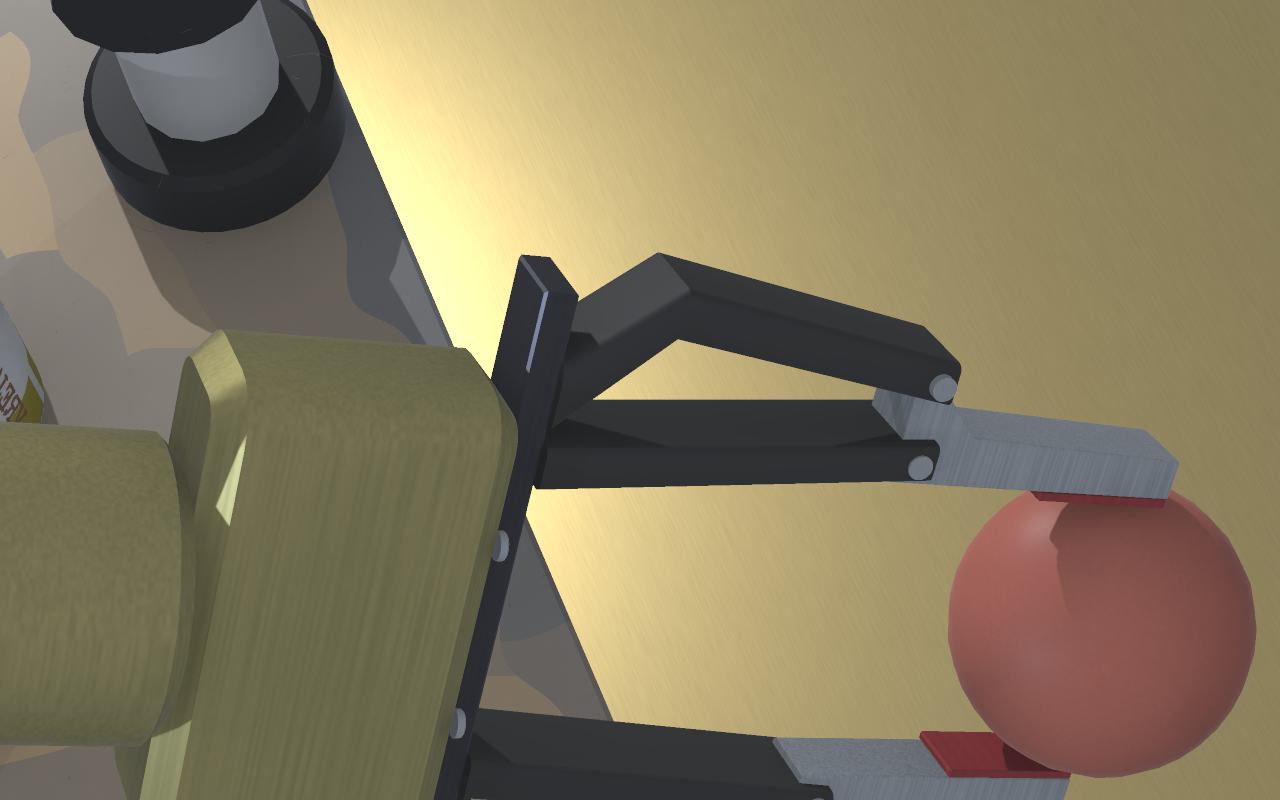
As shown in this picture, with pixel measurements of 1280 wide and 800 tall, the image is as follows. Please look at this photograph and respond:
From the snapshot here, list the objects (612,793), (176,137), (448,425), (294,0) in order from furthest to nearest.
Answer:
1. (294,0)
2. (176,137)
3. (612,793)
4. (448,425)

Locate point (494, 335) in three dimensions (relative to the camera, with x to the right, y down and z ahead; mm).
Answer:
(-99, -44, 1867)

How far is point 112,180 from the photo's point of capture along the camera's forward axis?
1.018 metres

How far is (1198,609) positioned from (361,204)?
578 millimetres

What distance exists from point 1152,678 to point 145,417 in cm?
56.4

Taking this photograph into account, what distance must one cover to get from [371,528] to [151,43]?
523mm

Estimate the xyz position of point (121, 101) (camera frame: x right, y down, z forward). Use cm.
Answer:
(-19.0, -10.9, 100.5)

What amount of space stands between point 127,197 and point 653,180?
928mm

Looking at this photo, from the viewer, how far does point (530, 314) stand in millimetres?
438

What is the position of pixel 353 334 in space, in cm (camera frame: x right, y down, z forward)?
(-10.3, -2.4, 99.2)

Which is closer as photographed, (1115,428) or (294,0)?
(1115,428)

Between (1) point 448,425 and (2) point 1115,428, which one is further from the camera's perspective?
(2) point 1115,428

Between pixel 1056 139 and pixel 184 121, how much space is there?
40.77 inches

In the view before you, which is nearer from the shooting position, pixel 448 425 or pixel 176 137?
pixel 448 425

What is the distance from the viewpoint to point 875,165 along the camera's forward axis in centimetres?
191.2

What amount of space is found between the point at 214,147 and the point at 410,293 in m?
0.088

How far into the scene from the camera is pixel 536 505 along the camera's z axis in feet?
5.915

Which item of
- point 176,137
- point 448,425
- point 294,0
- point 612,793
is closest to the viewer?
point 448,425

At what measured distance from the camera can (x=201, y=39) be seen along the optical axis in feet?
3.037

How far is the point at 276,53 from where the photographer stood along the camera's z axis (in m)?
1.005

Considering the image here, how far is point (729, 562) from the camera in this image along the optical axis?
1.774 meters

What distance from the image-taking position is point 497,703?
3.016ft

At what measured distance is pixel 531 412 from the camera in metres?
0.442
